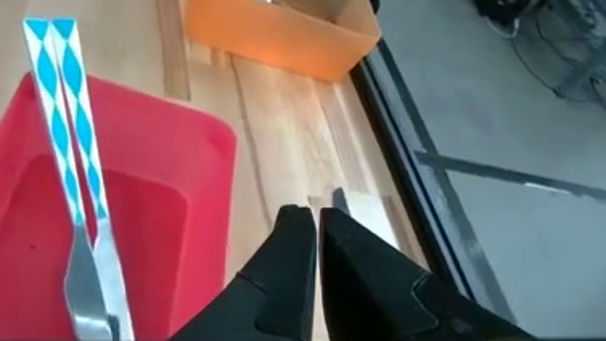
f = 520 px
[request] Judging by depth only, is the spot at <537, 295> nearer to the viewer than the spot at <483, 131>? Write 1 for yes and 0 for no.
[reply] 1
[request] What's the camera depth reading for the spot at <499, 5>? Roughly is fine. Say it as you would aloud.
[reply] eleven feet
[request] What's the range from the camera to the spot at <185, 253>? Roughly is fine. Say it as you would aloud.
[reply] one foot
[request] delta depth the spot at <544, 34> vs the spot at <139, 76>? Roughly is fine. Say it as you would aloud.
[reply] ten feet
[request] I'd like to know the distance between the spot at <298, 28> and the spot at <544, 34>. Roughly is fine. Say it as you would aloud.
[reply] twelve feet
